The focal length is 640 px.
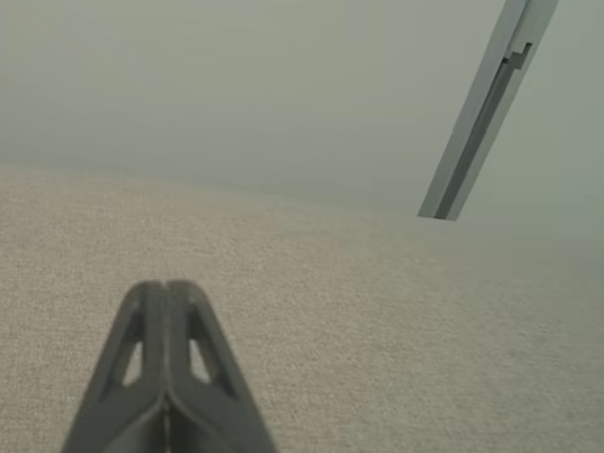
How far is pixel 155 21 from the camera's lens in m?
0.76

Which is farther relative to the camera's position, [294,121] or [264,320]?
[294,121]

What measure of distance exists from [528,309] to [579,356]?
0.172ft

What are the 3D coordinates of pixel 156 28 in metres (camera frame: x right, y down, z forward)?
(-0.175, -0.240, 0.765)

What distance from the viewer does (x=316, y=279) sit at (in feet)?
1.39

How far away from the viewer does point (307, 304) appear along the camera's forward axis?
39.0cm

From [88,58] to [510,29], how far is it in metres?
0.54

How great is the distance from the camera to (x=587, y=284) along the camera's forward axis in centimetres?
54.9

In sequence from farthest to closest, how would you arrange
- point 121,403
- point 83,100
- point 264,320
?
point 83,100 → point 264,320 → point 121,403

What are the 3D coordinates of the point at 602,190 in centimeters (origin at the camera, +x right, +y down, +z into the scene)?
(44.2, -5.2, 105.7)

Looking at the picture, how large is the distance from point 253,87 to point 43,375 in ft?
2.01

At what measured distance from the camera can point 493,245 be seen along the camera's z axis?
56.8 cm

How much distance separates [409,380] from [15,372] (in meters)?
0.20

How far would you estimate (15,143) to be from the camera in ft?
2.56

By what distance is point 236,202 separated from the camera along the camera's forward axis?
20.16 inches

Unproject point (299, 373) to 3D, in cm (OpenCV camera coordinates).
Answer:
(-0.2, 7.5, 32.7)

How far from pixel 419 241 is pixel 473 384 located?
18.6 centimetres

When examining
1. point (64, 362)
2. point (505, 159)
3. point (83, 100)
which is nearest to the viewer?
point (64, 362)

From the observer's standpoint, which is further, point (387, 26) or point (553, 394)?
point (387, 26)

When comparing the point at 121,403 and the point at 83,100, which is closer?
the point at 121,403

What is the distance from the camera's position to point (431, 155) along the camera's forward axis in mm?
946

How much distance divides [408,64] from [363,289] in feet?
1.71

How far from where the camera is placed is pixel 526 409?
0.36m
